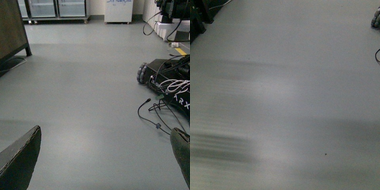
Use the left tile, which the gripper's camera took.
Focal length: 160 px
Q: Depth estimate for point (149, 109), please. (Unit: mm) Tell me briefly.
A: The estimated depth of point (149, 109) from the camera is 909 mm.
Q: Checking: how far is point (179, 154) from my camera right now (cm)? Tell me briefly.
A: From the viewpoint of this photo, point (179, 154) is 9.0 cm away.
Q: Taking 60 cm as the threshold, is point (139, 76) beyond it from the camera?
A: yes
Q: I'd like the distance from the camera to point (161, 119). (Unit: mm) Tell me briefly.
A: The distance between the lens and point (161, 119) is 833 mm.
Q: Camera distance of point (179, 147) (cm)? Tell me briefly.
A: The camera sees point (179, 147) at a depth of 9.1 cm.
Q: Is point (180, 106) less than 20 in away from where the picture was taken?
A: no
